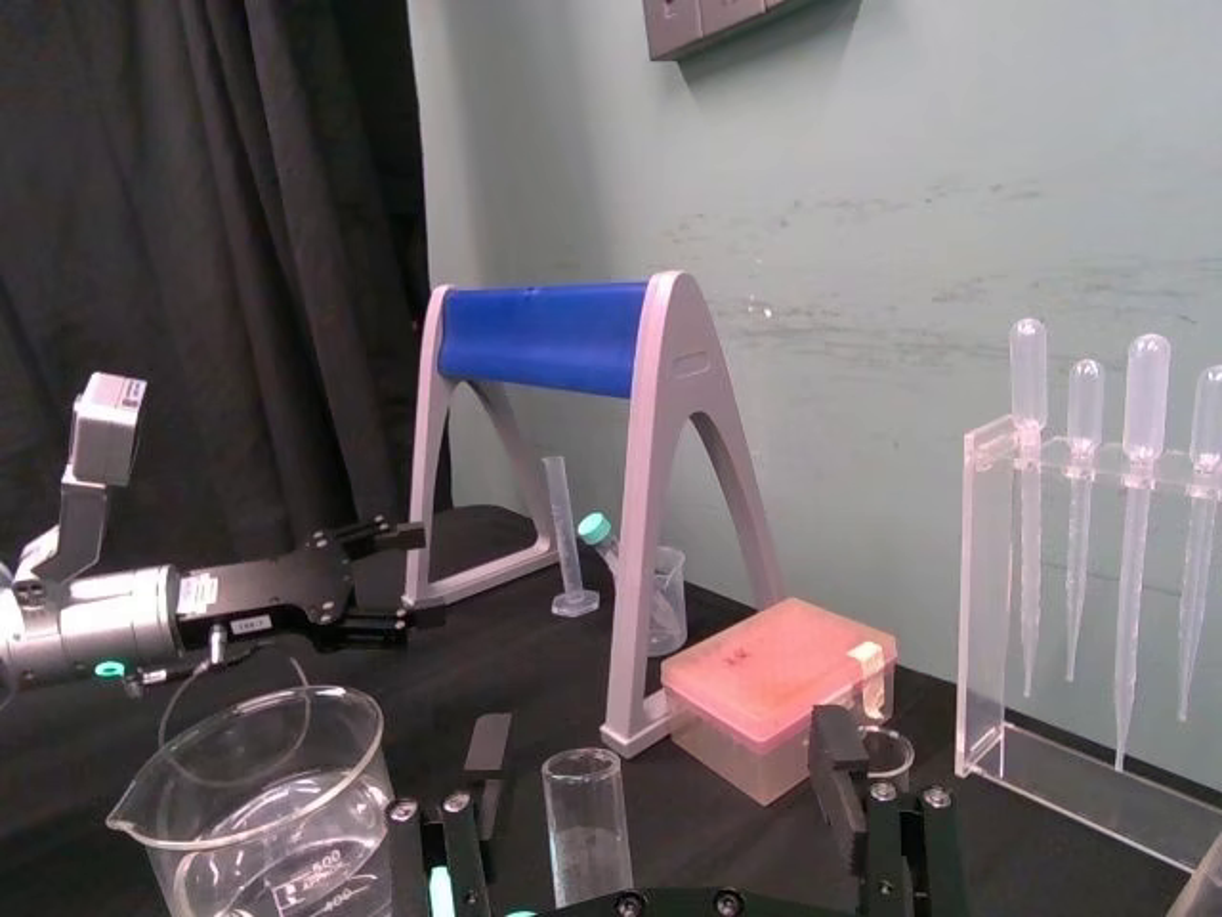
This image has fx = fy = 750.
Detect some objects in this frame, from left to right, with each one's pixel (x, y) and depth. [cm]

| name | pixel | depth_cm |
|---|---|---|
| black curtain | [218, 205] | 105.9 |
| glass beaker | [272, 805] | 31.7 |
| clear graduated cylinder | [575, 600] | 64.1 |
| small plastic beaker | [585, 807] | 15.4 |
| blue and white stand | [653, 344] | 41.7 |
| small plastic beaker | [669, 621] | 55.8 |
| pink lidded plastic box | [741, 700] | 40.4 |
| small plastic beaker | [890, 753] | 36.6 |
| plastic transfer pipette | [1028, 337] | 33.0 |
| clear acrylic pipette rack | [1051, 746] | 40.8 |
| plastic transfer pipette | [1085, 411] | 33.2 |
| plastic transfer pipette | [1146, 388] | 30.8 |

